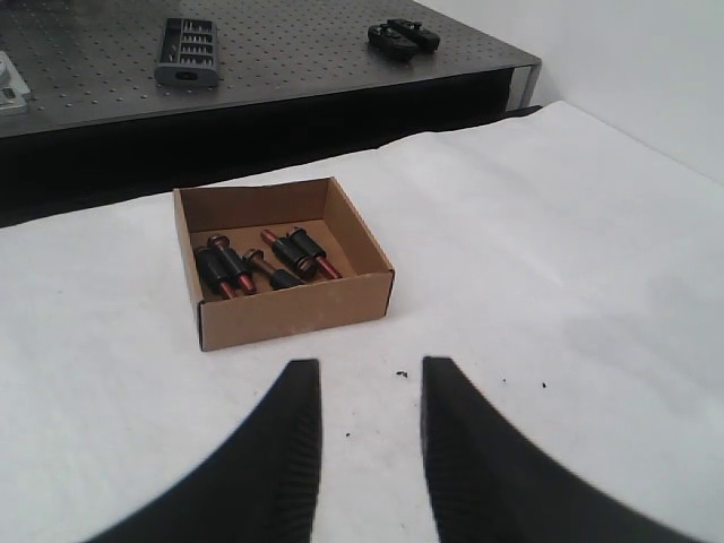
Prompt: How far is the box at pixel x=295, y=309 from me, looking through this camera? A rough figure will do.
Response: The box at pixel x=295, y=309 is at a depth of 16 in.

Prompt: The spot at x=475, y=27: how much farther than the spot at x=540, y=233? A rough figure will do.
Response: With the spot at x=540, y=233 set to zero depth, the spot at x=475, y=27 sits at 16 in.

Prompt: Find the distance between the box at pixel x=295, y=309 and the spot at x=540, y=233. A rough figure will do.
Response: The actual distance between the box at pixel x=295, y=309 and the spot at x=540, y=233 is close to 12 in.

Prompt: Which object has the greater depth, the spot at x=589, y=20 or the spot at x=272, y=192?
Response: Out of the spot at x=589, y=20 and the spot at x=272, y=192, the one further from the camera is the spot at x=589, y=20.

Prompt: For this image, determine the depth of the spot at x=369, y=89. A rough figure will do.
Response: The distance between the camera and the spot at x=369, y=89 comes out to 28 in.

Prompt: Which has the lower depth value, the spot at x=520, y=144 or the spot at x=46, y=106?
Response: Comparing the spot at x=520, y=144 and the spot at x=46, y=106, the smaller distance from the camera belongs to the spot at x=46, y=106.

